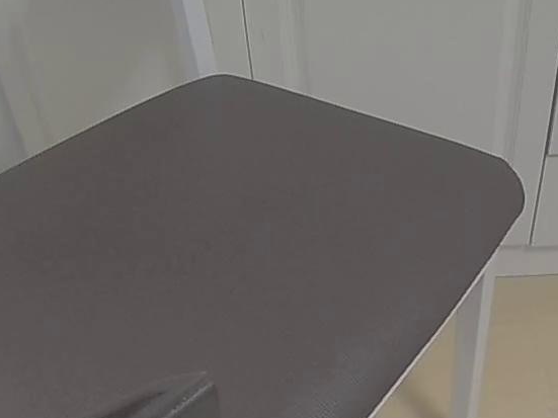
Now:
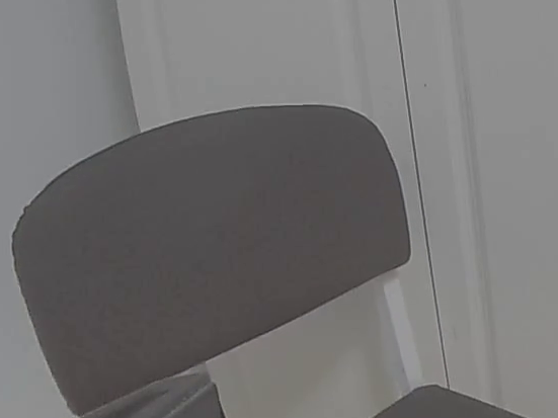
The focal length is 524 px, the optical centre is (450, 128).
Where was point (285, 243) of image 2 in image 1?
out of view
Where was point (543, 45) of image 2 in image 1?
out of view
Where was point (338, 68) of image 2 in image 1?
out of view
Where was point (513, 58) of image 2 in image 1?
out of view
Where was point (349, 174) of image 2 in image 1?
out of view
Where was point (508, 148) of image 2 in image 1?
out of view
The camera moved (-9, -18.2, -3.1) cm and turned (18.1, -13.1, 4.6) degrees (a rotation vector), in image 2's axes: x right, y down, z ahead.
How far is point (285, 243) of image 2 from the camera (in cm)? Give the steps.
In image 1: out of view, so can't triangulate
Depth by eye ~ 47.3 cm
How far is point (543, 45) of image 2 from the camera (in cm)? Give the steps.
In image 1: out of view, so can't triangulate
Depth by eye ~ 60.0 cm
